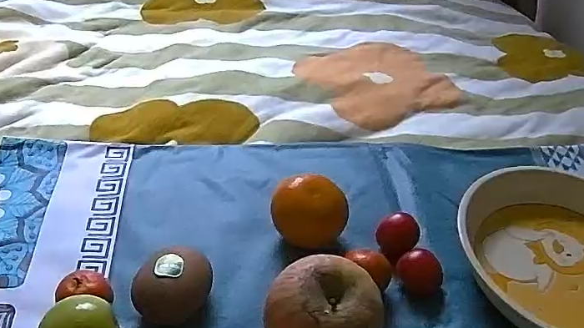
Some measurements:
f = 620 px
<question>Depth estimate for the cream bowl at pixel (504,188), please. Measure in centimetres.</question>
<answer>48.1 centimetres</answer>
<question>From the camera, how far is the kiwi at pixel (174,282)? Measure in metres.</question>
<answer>0.397 metres</answer>
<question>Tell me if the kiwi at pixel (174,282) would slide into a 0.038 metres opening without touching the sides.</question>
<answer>Nope</answer>
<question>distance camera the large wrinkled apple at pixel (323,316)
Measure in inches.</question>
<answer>13.7 inches</answer>
